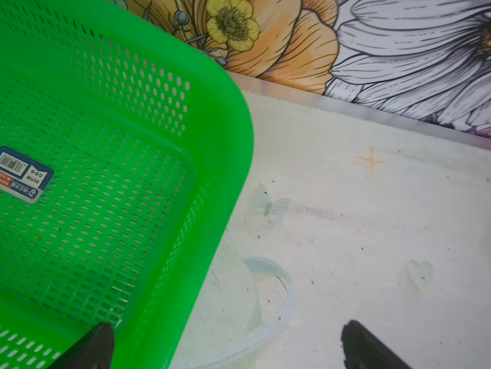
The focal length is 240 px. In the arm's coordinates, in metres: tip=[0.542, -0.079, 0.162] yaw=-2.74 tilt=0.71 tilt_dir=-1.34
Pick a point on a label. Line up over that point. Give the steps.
Label: at (17, 173)
Where the gripper would land: (205, 293)
Offset right in the image ≈ -0.183 m
Offset up in the image ≈ 0.107 m
Image right, in the arm's axes = (cos(yaw), sin(yaw)) = (cos(-2.74), sin(-2.74)) = (-0.920, -0.391)
Image up, in the arm's axes = (-sin(yaw), cos(yaw)) = (0.391, -0.920)
Move = offset right · image right + offset up · image up = -0.183 · (-0.920, -0.391) + 0.107 · (0.391, -0.920) = (0.210, -0.027) m
Goal = tip + move = (0.542, -0.079) + (0.210, -0.027) = (0.752, -0.106) m
Distance to move = √(0.210² + (-0.027)²) = 0.212 m
Already lined up (within 0.02 m)? 0.212 ≥ 0.02, so no
